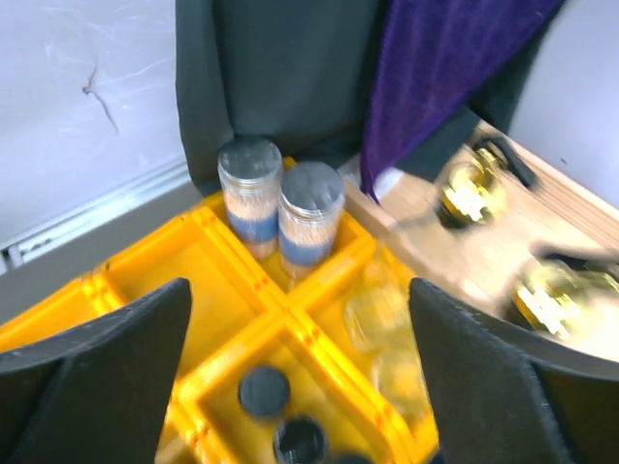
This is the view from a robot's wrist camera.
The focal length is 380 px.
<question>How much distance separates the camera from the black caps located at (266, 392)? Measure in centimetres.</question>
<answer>Maybe 28.8 centimetres.</answer>
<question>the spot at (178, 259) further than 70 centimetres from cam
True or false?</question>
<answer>false</answer>
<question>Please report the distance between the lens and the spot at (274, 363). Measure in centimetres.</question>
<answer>Approximately 39.9 centimetres.</answer>
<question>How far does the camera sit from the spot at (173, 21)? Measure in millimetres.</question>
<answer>It's roughly 426 millimetres from the lens.</answer>
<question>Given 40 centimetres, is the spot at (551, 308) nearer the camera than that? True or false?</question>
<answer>true</answer>
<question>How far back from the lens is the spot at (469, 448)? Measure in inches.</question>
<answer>3.7 inches from the camera.</answer>
